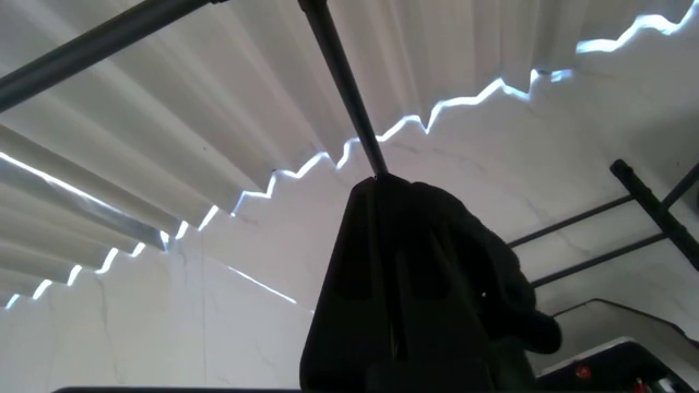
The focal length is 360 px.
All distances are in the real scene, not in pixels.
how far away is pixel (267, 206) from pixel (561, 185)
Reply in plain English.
I'd say 1.13 meters.

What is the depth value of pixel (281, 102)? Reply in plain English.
Somewhere near 1.22 meters.

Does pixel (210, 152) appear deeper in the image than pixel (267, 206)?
no

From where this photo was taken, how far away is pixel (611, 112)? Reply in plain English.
It's about 1.27 meters away.

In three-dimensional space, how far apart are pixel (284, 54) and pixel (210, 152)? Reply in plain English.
~0.47 meters

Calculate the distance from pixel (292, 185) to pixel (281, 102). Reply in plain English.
0.43 meters or so.

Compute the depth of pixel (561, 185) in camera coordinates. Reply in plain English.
That's 1.21 meters.

